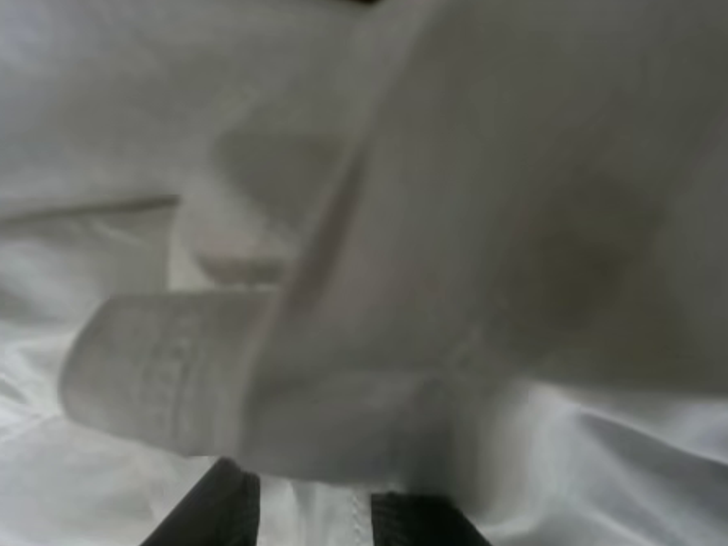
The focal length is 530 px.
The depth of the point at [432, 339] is 0.101 m.
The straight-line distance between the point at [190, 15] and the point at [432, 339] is 0.072 m.
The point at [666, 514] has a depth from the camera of 0.108 m.
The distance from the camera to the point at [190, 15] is 0.088 m.
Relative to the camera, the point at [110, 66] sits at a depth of 0.093 m.
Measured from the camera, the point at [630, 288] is 0.094 m away.
